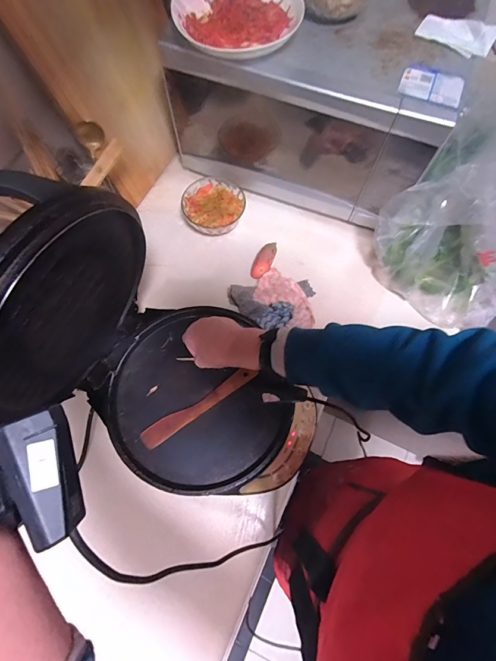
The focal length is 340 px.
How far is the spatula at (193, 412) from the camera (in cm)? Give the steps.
Endpoints: (143, 443), (247, 369)
Physical span ≈ 19.5 cm
Span in pixels = √((247 − 143)² + (443 − 369)²) = 128 px
Depth = focal length × physical span / span in pixels = 340 × 19.5 / 128 = 51.8 cm
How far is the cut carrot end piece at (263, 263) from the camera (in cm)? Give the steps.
Endpoints: (271, 242), (256, 280)
Physical span ≈ 7.8 cm
Span in pixels = √((271 − 256)² + (280 − 242)²) = 41 px
Depth = focal length × physical span / span in pixels = 340 × 7.8 / 41 = 64.7 cm
